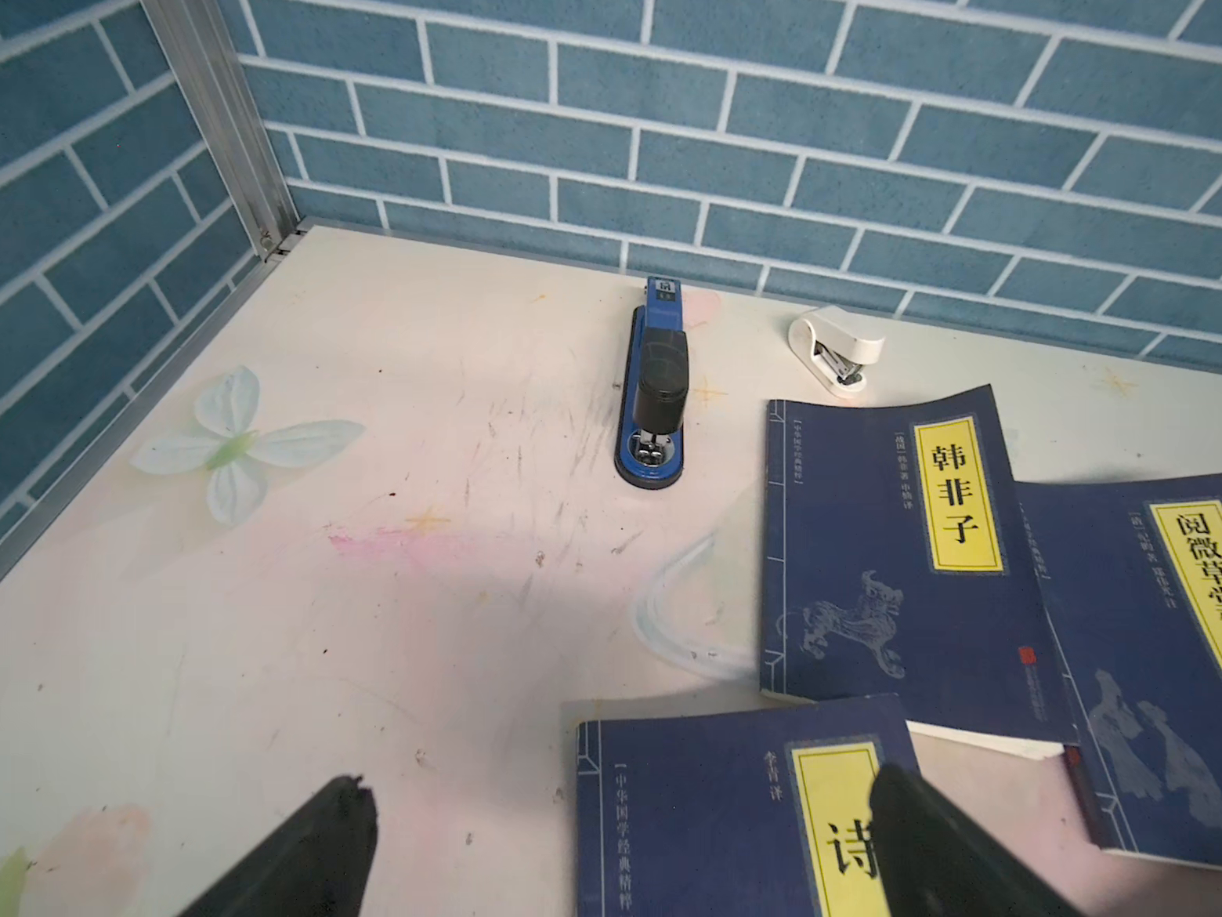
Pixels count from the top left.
Q: Which one is more distant from the lens: the small white stapler seen at [833, 338] or the book seen at [901, 593]?
A: small white stapler
Q: For a two-finger grasp, how wide is the small white stapler seen at [833, 338] in mm? Leave out the unit.
A: 61
Q: Does the book seen at [901, 593] measure wider than 180 mm across? (Y/N)
A: N
Q: Distance from the small white stapler seen at [833, 338] to the book seen at [901, 593] in mm? Leave out the unit.
A: 167
